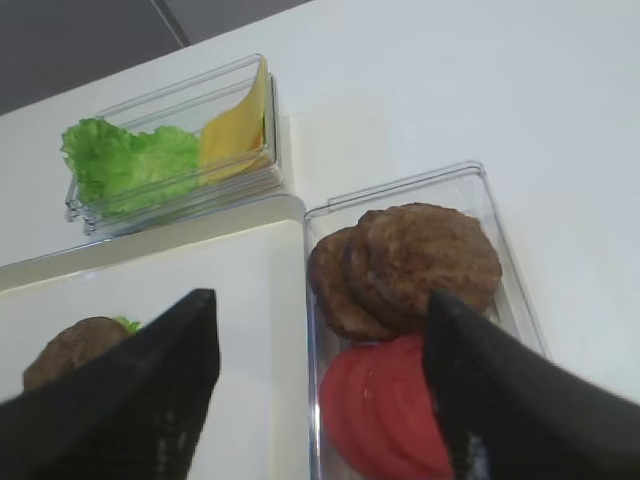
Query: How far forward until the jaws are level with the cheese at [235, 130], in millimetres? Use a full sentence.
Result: Only counting the approach direction, the cheese at [235, 130] is forward of the fingertip plane by 364 millimetres.
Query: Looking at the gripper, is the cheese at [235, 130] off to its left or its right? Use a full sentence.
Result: From the hand's current position, the cheese at [235, 130] is to the left.
